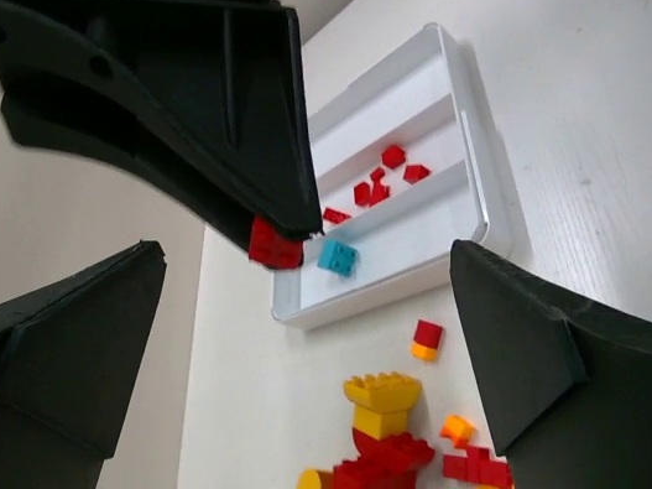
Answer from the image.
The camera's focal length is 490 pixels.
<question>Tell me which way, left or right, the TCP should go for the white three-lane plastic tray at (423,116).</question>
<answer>right</answer>
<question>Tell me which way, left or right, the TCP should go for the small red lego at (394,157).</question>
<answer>right</answer>
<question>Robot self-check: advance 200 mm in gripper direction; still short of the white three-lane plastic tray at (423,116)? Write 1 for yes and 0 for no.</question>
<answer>1</answer>
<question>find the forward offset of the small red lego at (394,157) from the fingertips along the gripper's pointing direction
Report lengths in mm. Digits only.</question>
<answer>276</answer>
